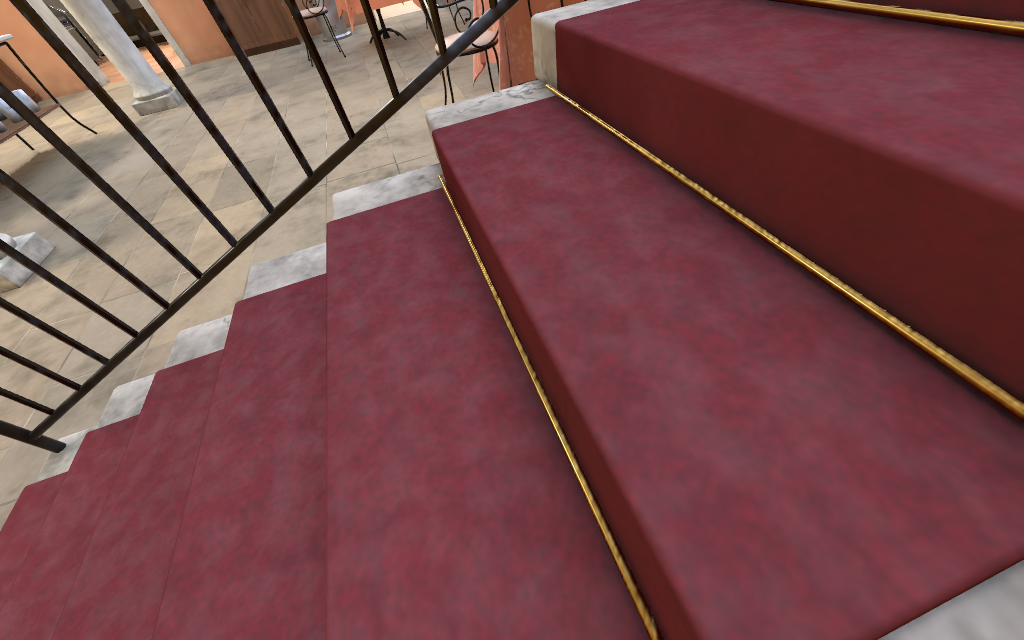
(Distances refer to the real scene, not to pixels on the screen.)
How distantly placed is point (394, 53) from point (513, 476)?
5.34 metres

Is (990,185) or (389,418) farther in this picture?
(389,418)

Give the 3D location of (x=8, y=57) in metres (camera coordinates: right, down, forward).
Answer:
(-6.922, -3.609, 4.948)

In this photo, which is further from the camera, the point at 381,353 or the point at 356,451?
the point at 381,353

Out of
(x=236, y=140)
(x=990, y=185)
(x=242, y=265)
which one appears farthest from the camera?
(x=236, y=140)

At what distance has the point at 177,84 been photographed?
62.8 centimetres

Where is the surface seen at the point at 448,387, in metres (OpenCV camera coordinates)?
(-0.083, 0.088, 0.470)

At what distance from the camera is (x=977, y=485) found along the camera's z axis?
229 mm

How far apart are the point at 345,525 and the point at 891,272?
555 mm

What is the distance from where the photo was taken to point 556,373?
336mm

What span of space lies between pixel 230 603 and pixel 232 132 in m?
4.02

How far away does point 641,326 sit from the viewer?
343 mm

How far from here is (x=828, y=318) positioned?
0.32m

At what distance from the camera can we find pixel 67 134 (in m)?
3.90

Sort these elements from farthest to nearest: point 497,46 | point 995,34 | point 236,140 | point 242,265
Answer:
point 236,140
point 497,46
point 242,265
point 995,34

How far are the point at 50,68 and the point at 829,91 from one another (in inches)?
356.23

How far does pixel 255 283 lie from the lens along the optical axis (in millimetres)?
890

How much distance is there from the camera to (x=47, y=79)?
520.0 cm

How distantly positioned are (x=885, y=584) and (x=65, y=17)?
38.132ft

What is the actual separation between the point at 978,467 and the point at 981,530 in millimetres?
43

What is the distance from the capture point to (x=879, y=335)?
0.998ft

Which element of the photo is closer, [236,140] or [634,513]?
[634,513]

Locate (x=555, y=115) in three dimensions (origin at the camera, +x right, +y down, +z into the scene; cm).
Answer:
(8.3, -39.1, 68.9)
